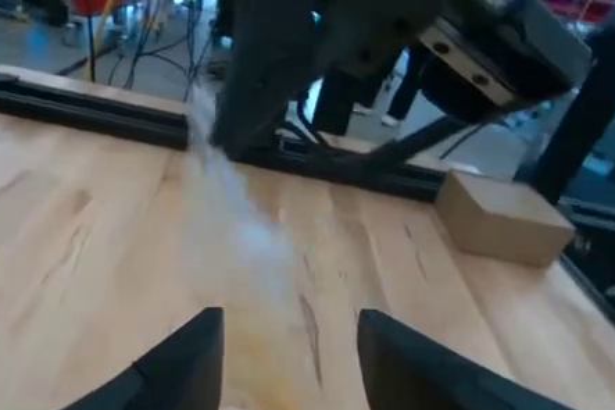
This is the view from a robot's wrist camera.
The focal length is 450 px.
Input: How far past the fingertips, in the pointing direction, is the cardboard box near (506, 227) in mm? Roughly is fine. Tell me briefly.
Output: Roughly 345 millimeters ahead of the tips.
Input: Should you shift left or right to be lined up with the cardboard box? Tell me briefly.
Output: Confirmed: right.
